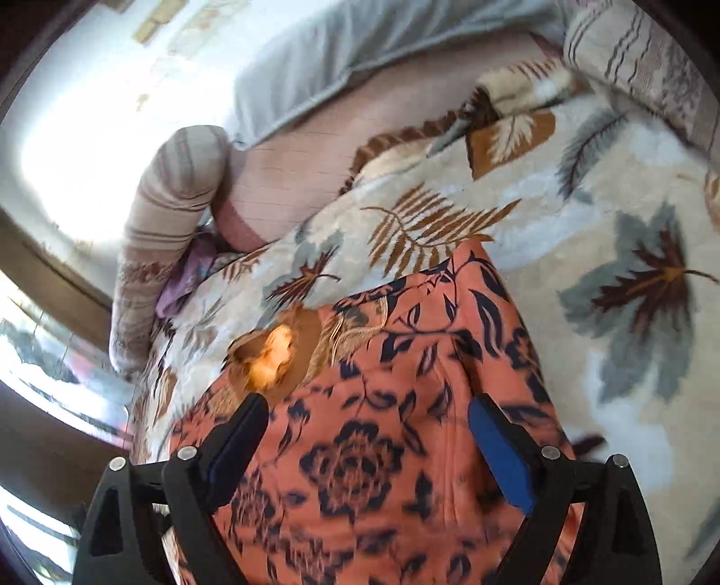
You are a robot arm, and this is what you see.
Query: Distance to the surface at (162, 281) exceeds distance to the surface at (473, 230) by how much? In cm, please.
Result: 23 centimetres
Query: How far away from the viewer does the surface at (160, 272) sit? In cm, please.
Result: 43 centimetres
Query: How far does the camera sit from the surface at (447, 171)? In cm, please.
Result: 28 centimetres
Query: Range to the surface at (352, 287)? In cm, please.
Result: 28 centimetres
Query: I'm trying to figure out if the surface at (228, 343) or the surface at (227, 392) is closer to the camera. Which?
Result: the surface at (227, 392)
Query: Now find how far the surface at (162, 281) is from the surface at (228, 343). In cm, please.
Result: 24 centimetres
Query: How far is the surface at (227, 392) away from the surface at (447, 171)? In cm, please.
Result: 37 centimetres
